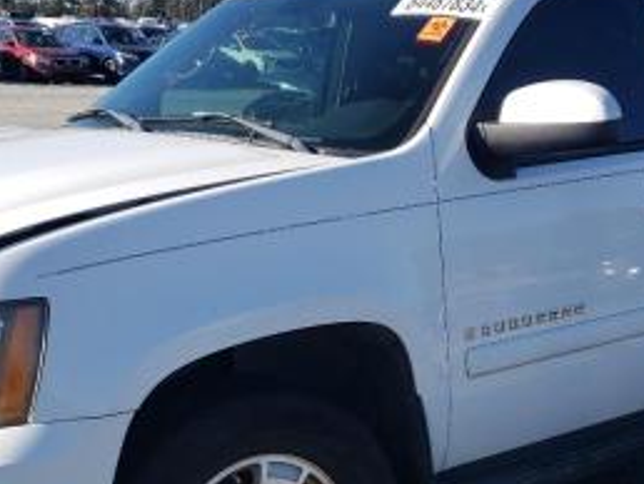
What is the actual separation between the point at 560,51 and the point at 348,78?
0.67 meters

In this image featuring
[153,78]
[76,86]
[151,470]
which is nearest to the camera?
[151,470]

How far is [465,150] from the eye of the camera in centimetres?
353

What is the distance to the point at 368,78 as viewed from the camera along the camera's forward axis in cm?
380

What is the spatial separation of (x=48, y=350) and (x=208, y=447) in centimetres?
48

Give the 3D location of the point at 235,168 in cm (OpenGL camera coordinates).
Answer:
(-22, 19, -329)

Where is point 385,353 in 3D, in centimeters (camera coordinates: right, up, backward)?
(17, -30, -338)

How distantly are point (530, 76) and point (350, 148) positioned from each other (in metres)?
0.67

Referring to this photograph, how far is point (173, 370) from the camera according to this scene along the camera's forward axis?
2.93 metres

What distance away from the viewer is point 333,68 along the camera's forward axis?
395 centimetres

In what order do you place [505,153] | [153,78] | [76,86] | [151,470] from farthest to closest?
[76,86], [153,78], [505,153], [151,470]

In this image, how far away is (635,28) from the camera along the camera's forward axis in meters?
4.20

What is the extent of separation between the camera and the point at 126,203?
3.00m

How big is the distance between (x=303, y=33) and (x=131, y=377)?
68.8 inches

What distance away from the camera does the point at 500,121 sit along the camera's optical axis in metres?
3.55

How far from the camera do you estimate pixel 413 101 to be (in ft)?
11.9

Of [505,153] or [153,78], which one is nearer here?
[505,153]

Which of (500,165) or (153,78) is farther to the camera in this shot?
(153,78)

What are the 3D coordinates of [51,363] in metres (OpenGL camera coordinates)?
(-0.60, -0.27, -2.76)

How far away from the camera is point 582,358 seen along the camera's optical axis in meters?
3.83

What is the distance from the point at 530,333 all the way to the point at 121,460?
132 cm

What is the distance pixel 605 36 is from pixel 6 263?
220 centimetres

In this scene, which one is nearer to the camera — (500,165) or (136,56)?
(500,165)
